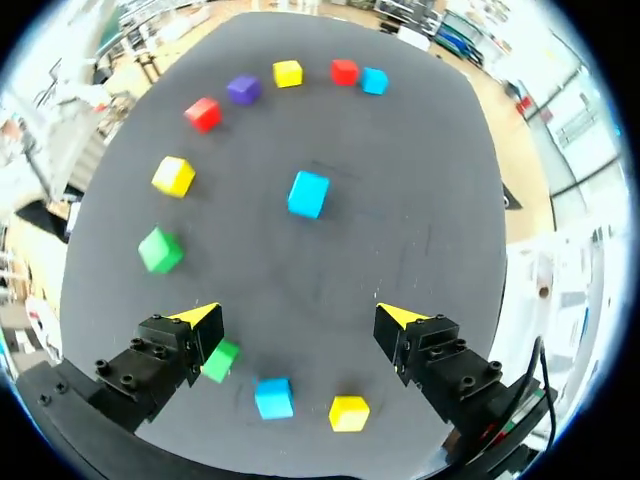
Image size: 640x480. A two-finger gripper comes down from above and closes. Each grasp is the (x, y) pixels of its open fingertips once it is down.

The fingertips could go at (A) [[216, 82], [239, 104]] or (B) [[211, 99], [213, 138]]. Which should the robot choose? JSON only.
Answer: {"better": "B", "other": "misses"}

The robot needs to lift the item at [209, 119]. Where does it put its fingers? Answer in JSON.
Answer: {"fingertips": [[181, 134], [227, 103]]}

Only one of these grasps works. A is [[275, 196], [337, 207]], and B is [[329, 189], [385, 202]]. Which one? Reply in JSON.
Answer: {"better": "A", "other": "finger_hits_object"}

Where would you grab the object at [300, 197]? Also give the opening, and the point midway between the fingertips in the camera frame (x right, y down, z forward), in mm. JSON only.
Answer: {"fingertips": [[281, 193], [331, 209]], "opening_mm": 52, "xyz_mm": [1, -31, 206]}

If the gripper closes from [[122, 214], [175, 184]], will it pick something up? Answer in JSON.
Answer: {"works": false, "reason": "finger_hits_object"}

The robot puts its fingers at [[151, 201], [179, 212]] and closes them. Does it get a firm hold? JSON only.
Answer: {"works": false, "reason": "misses"}

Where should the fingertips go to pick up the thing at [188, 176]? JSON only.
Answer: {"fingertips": [[164, 213], [190, 151]]}

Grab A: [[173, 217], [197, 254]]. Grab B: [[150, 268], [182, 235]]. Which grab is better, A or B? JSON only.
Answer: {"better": "B", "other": "slips"}

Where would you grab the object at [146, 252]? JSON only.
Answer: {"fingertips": [[147, 272], [187, 232]]}

